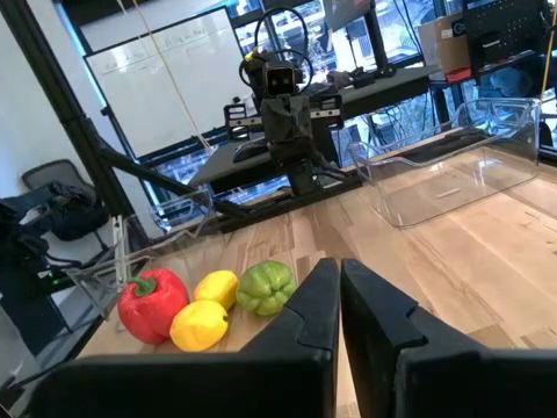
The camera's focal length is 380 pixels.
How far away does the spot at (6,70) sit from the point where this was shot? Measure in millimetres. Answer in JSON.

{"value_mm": 3349}

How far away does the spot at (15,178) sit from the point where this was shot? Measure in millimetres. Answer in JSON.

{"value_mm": 3365}

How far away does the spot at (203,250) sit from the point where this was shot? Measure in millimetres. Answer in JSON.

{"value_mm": 734}

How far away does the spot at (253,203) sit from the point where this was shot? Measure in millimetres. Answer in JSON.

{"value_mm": 870}

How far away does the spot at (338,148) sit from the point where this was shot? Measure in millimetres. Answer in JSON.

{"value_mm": 1080}

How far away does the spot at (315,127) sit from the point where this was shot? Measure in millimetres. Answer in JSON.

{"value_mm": 619}

